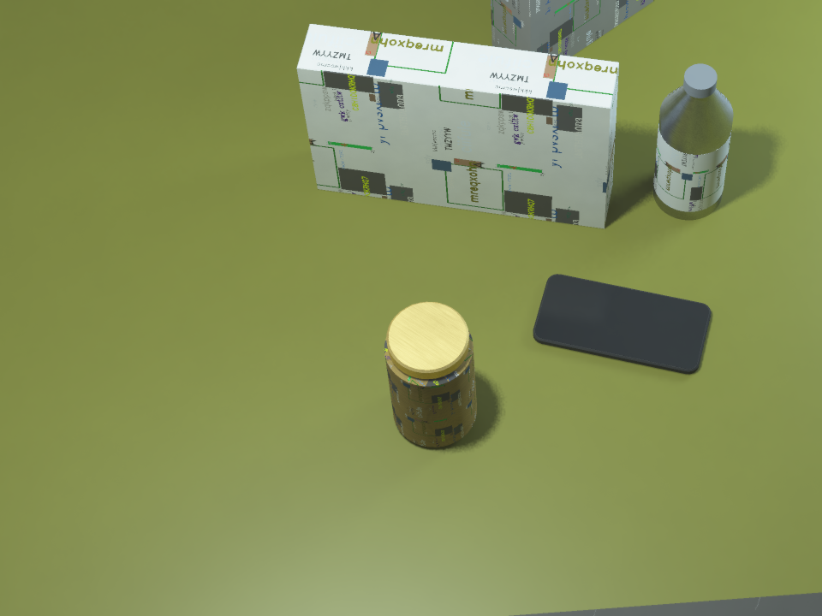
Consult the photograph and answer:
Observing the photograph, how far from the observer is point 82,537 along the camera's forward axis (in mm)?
1768

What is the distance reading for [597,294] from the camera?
186.1 centimetres

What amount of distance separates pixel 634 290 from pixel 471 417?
214mm

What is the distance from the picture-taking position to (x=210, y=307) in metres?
1.888

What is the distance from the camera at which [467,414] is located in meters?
1.765

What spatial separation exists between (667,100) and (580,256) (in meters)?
0.181

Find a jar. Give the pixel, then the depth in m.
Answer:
(431,374), 1.677 m

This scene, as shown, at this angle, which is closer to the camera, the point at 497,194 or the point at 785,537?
the point at 785,537

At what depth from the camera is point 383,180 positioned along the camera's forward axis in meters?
1.915

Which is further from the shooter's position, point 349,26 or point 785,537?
point 349,26

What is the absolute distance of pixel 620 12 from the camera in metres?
2.025

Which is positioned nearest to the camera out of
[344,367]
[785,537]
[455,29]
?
[785,537]

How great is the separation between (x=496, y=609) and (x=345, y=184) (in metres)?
0.474

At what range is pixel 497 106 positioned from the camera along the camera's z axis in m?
1.773

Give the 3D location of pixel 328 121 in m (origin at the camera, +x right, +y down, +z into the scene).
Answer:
(-0.079, -0.178, 1.849)

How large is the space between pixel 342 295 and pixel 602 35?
16.20 inches

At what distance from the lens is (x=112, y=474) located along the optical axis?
1.800 metres

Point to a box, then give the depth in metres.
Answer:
[460, 124], 1.809 metres

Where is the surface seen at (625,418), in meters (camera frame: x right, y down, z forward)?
(0.200, 0.103, 1.799)
